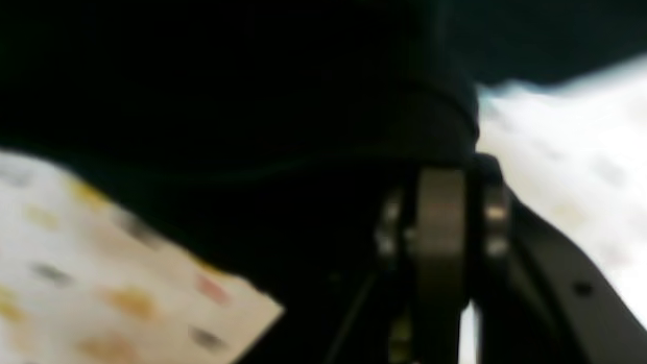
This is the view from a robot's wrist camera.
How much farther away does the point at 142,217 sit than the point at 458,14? 4.9cm
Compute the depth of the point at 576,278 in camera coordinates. 7.7cm
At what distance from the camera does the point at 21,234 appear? 23.0cm
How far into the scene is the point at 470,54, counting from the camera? 15.9cm
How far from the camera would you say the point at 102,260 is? 21.9cm
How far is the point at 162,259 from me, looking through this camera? 21.1cm
